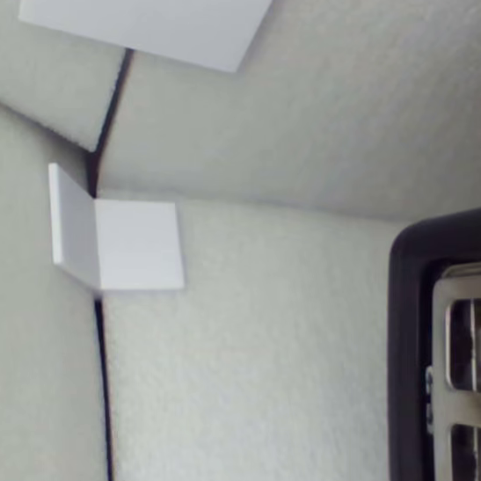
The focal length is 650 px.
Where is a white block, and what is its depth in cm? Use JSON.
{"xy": [181, 16], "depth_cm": 37.3}
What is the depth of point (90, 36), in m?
0.379
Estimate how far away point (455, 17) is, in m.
0.412
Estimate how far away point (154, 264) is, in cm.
51.8
